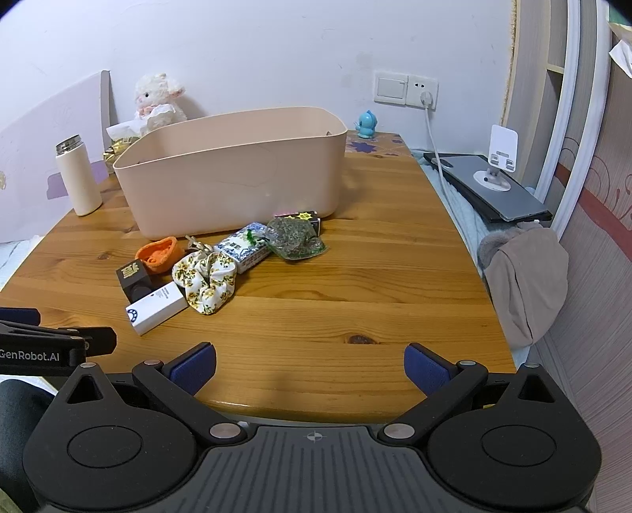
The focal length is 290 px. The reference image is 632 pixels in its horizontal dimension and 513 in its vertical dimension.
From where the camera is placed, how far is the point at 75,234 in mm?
390

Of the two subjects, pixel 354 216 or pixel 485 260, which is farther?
pixel 485 260

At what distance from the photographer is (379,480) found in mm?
43

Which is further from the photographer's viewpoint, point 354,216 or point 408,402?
point 354,216

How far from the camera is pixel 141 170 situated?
0.885ft

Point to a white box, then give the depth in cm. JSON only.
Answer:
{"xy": [156, 308], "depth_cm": 25.3}

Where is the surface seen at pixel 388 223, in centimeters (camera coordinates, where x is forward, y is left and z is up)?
(38.0, -10.1, 7.2)

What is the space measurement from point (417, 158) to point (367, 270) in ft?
1.789

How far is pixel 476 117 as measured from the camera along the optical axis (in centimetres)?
65.6

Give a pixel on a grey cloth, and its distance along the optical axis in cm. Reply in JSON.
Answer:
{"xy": [521, 276], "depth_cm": 44.5}

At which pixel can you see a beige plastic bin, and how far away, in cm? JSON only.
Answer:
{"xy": [233, 178], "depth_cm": 30.3}

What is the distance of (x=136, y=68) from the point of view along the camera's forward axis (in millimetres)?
578

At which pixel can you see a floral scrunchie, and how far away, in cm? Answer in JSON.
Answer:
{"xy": [207, 278], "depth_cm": 28.3}

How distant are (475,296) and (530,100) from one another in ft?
2.462

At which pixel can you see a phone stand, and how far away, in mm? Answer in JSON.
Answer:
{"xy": [494, 186], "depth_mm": 571}

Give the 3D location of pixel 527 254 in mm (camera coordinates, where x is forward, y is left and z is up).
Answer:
(453, -405, 43)

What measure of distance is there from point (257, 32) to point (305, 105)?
245 millimetres

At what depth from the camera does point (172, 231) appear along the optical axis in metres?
0.340

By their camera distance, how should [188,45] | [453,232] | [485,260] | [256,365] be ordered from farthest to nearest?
[188,45] → [485,260] → [453,232] → [256,365]

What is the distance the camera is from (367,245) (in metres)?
0.344

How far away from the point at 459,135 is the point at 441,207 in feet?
1.534

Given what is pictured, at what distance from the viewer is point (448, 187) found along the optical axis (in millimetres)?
605

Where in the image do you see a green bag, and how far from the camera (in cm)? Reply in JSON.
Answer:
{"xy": [294, 239], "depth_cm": 31.0}
